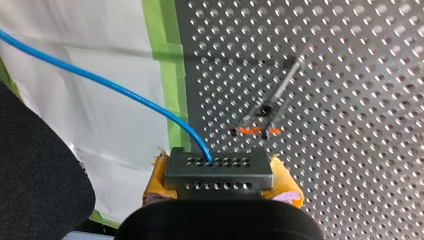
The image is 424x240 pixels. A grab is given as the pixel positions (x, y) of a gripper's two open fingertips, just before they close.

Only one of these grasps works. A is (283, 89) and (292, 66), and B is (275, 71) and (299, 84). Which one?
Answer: B

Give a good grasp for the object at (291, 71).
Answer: [[276, 73], [297, 84]]

